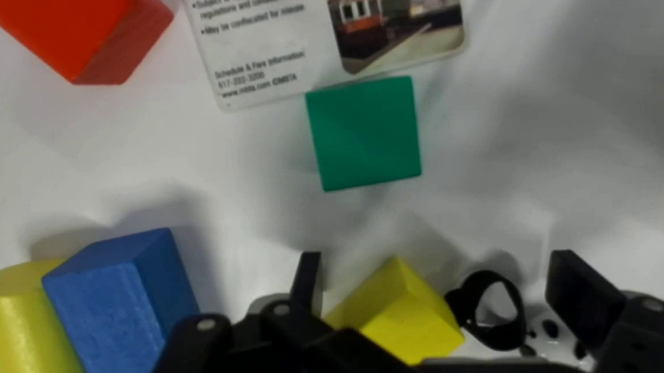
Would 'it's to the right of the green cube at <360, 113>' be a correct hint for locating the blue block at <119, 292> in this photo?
No.
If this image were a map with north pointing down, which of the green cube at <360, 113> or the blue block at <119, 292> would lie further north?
The blue block.
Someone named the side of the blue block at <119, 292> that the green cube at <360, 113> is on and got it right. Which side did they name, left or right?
Right.
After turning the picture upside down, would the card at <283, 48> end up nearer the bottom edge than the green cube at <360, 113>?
Yes.
